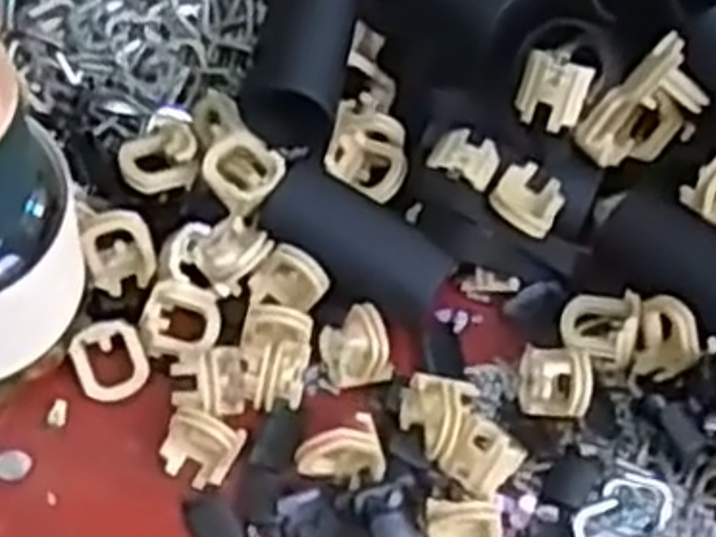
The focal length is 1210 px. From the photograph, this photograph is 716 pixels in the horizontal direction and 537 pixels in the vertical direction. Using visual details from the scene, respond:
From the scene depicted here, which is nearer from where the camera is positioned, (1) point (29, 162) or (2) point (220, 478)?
(1) point (29, 162)

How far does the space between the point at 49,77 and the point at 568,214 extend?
0.185 m

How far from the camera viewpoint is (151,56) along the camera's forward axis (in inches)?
16.67

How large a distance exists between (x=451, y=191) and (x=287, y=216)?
0.176ft

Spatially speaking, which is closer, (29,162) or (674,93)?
(29,162)

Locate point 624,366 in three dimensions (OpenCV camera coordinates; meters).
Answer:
(0.086, 0.032, 0.396)

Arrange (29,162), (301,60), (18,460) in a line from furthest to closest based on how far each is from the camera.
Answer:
(301,60)
(18,460)
(29,162)

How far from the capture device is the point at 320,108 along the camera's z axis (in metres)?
0.389

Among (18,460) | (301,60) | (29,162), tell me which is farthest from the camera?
(301,60)

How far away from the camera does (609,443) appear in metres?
0.376

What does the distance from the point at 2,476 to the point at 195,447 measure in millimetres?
58

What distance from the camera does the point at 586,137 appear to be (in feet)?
1.309

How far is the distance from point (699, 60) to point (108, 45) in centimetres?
19.8

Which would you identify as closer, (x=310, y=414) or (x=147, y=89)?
(x=310, y=414)

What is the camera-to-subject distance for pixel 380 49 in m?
0.435

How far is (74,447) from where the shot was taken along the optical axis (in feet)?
1.192

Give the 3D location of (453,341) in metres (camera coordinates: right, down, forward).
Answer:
(0.031, 0.024, 0.395)

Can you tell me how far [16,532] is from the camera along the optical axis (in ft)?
1.144

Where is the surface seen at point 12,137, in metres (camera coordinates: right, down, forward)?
(-0.088, -0.034, 0.308)

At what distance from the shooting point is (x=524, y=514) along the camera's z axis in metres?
0.364

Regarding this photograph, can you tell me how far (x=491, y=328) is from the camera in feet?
1.322

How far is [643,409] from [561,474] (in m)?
0.034

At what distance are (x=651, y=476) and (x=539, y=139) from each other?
0.113 metres
